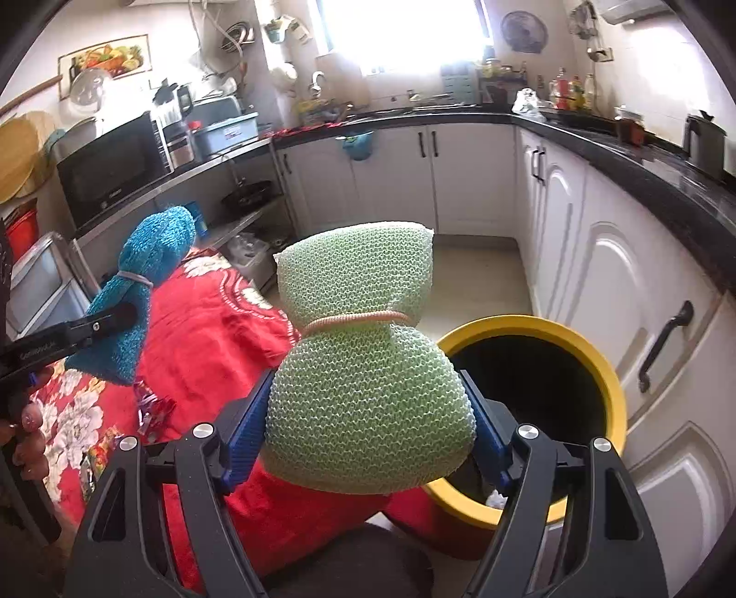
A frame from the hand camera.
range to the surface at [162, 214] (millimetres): 180
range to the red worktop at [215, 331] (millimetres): 358
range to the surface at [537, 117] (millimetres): 856
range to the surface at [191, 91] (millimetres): 794
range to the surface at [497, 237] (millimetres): 1322
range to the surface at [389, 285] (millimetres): 109
